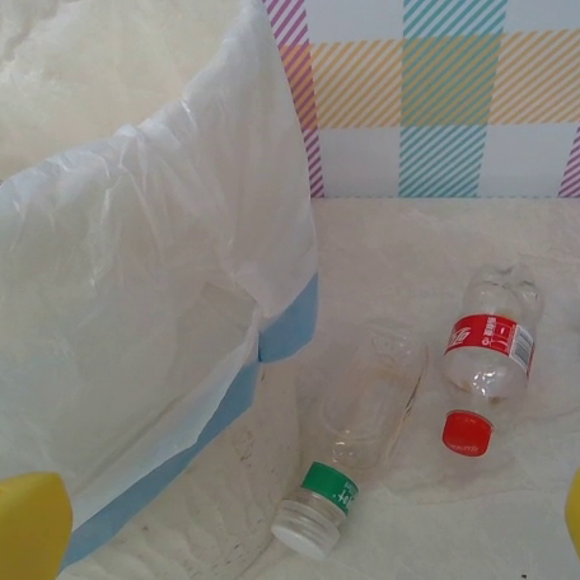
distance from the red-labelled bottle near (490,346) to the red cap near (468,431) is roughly 6.2 cm
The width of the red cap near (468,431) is 2.9 cm.
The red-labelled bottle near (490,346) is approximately 5.8 cm in width.
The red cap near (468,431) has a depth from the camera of 33.2 cm.
